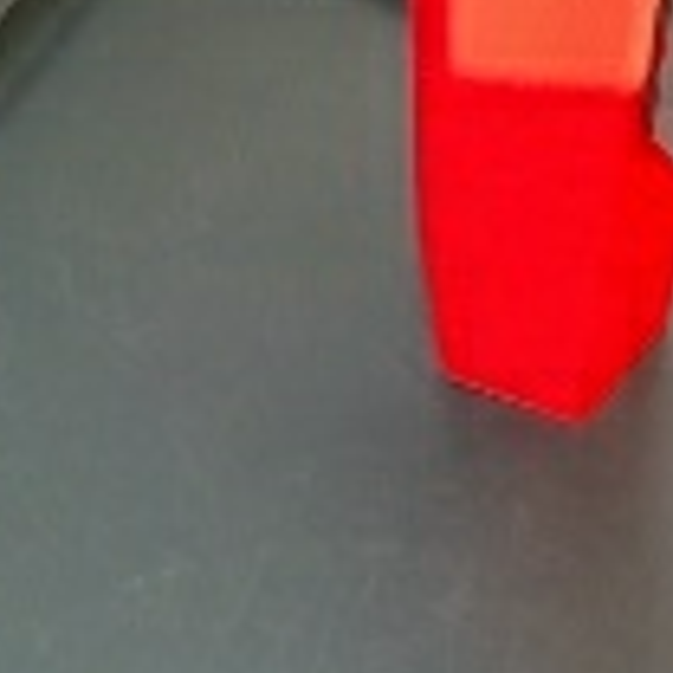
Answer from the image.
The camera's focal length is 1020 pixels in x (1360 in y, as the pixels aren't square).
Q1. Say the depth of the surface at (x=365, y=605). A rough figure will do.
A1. About 17 centimetres

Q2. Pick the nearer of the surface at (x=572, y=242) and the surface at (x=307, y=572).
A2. The surface at (x=572, y=242)

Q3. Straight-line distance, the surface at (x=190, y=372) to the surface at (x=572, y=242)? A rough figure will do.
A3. About 8 centimetres

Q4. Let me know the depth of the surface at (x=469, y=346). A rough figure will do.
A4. About 18 centimetres

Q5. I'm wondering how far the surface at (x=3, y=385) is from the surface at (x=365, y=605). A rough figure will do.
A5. About 8 centimetres

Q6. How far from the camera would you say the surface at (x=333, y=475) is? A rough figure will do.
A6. About 18 centimetres

